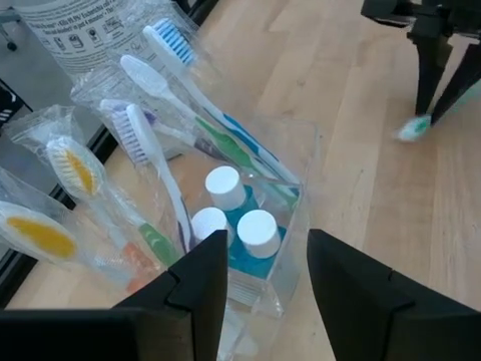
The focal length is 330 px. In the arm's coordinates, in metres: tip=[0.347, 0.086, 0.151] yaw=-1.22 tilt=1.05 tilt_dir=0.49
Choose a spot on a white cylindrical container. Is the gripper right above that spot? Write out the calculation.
White cylindrical container: at (259, 235)
Where the gripper would land: (300, 346)
Offset right in the picture: about -0.011 m
Offset up in the picture: about 0.037 m
Picture right, in the arm's axes = (cos(yaw), sin(yaw)) = (cos(-1.22), sin(-1.22)) = (0.344, -0.939)
Picture up, in the arm's axes = (-sin(yaw), cos(yaw)) = (0.939, 0.344)
Move = offset right * picture right + offset up * picture up = -0.011 * (0.344, -0.939) + 0.037 * (0.939, 0.344) = (0.031, 0.023) m
Goal = tip + move = (0.347, 0.086) + (0.031, 0.023) = (0.378, 0.109) m
Distance to move = sqrt(0.031^2 + 0.023^2) = 0.039 m
Lined up (within 0.02 m)? 0.039 >= 0.02, so no
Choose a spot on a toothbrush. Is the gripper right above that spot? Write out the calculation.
Toothbrush: at (169, 44)
Where the gripper would land: (300, 346)
Offset right in the picture: about -0.043 m
Offset up in the picture: about 0.114 m
Picture right, in the arm's axes = (cos(yaw), sin(yaw)) = (cos(-1.22), sin(-1.22)) = (0.344, -0.939)
Picture up, in the arm's axes = (-sin(yaw), cos(yaw)) = (0.939, 0.344)
Move = offset right * picture right + offset up * picture up = -0.043 * (0.344, -0.939) + 0.114 * (0.939, 0.344) = (0.092, 0.080) m
Goal = tip + move = (0.347, 0.086) + (0.092, 0.080) = (0.439, 0.166) m
Distance to move = sqrt(0.092^2 + 0.080^2) = 0.122 m
Lined up (within 0.02 m)? 0.122 >= 0.02, so no
